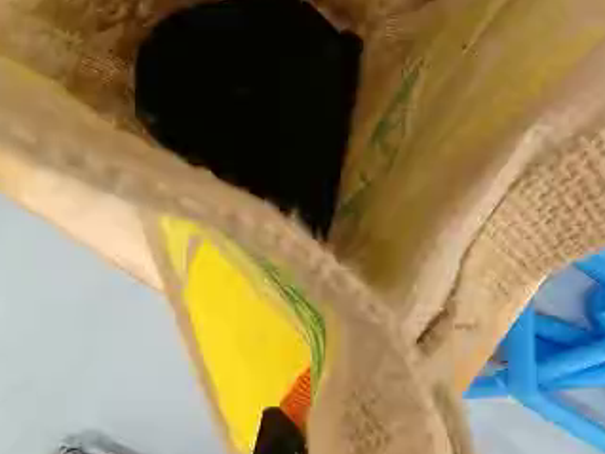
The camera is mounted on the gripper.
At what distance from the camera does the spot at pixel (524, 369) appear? ~39.6 in
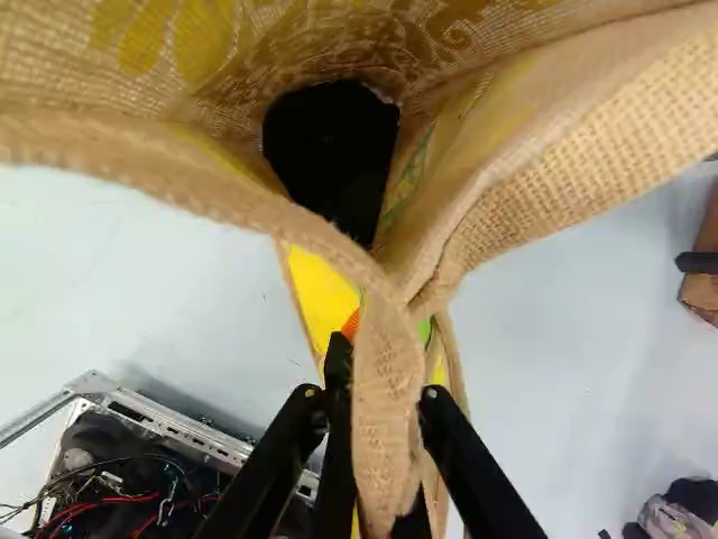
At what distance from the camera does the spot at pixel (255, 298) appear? ~21.1 in
